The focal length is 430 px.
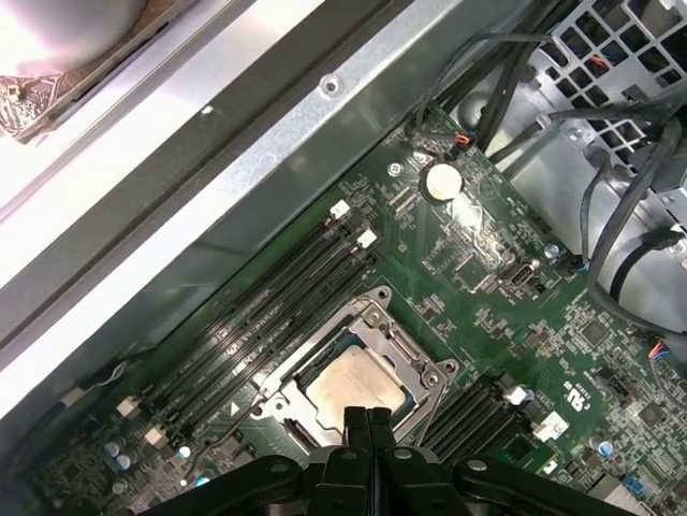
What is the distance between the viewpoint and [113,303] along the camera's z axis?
8.5 centimetres

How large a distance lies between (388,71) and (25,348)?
3.69 inches

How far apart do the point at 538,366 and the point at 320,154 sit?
175mm

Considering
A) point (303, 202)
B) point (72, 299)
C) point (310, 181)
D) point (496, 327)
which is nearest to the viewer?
point (72, 299)

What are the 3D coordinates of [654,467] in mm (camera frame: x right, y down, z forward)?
(180, 117, 243)

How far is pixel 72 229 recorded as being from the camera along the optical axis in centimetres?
8.4

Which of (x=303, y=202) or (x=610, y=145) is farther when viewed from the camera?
(x=610, y=145)

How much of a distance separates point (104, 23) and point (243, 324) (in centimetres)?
18.7

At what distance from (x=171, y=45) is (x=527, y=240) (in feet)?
0.79

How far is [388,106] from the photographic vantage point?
18.3cm

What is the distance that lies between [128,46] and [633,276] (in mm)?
332

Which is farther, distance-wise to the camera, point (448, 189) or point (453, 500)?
point (448, 189)

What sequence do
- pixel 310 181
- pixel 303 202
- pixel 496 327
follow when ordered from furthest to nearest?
pixel 496 327 > pixel 303 202 > pixel 310 181

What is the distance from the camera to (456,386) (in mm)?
238

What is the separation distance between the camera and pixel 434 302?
238mm

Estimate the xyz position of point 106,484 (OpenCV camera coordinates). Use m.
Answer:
(-0.127, 0.120, 0.228)

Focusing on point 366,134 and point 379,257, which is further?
point 379,257

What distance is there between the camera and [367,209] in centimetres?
23.7

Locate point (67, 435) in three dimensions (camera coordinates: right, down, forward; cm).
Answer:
(-14.5, 9.2, 22.3)

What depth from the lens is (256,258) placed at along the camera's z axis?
232 mm

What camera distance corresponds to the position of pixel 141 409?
0.722 feet

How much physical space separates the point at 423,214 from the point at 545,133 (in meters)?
0.10

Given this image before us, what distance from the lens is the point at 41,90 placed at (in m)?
0.24
